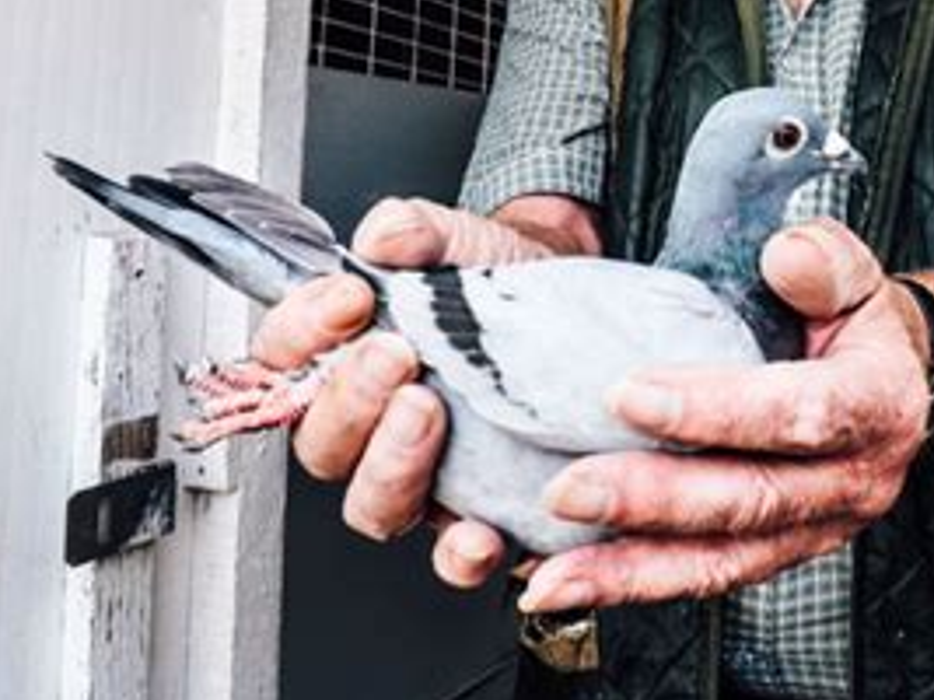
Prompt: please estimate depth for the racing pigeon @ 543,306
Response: approximately 0.603 m

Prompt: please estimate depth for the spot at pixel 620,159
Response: approximately 0.978 m

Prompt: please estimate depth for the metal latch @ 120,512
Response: approximately 0.824 m

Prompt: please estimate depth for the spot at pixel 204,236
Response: approximately 0.605 m

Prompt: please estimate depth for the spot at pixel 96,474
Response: approximately 0.804 m

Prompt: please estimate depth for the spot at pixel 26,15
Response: approximately 0.748 m

